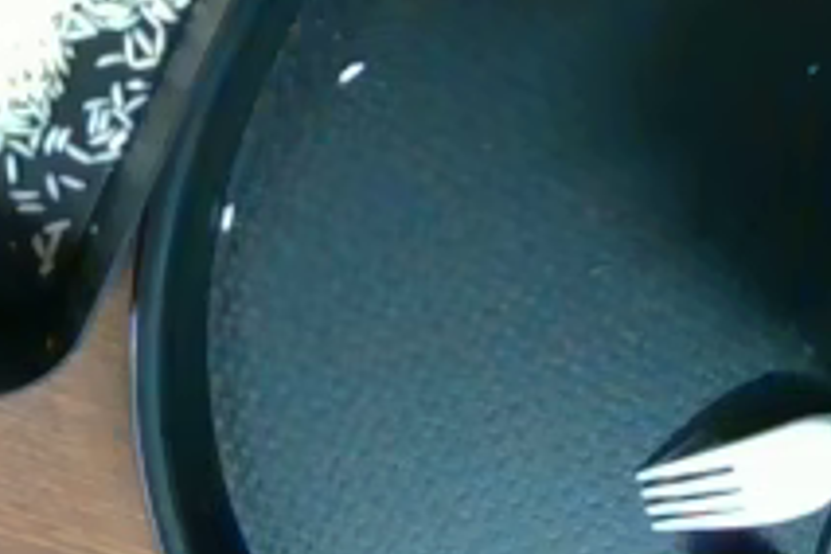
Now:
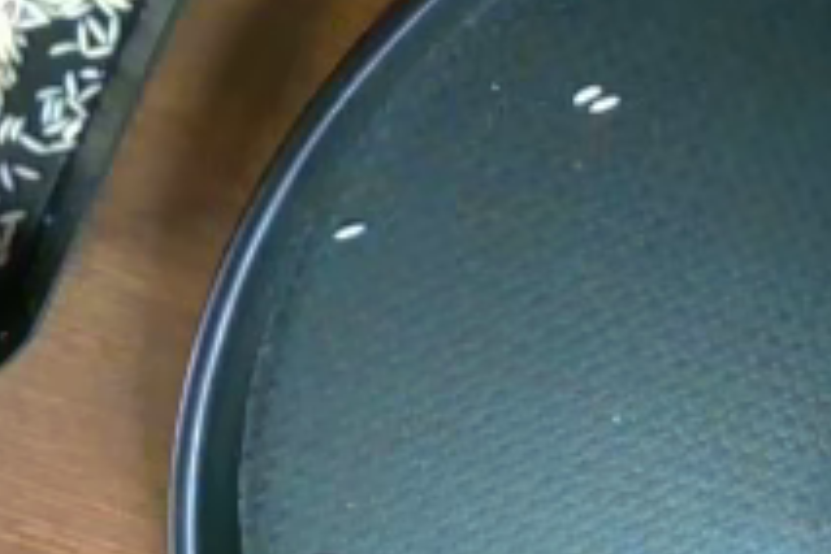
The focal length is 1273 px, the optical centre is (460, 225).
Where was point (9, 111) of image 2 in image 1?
[56, 121]
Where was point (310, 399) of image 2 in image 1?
[349, 410]
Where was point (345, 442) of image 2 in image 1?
[383, 453]
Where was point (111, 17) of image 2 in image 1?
[157, 29]
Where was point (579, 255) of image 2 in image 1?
[619, 269]
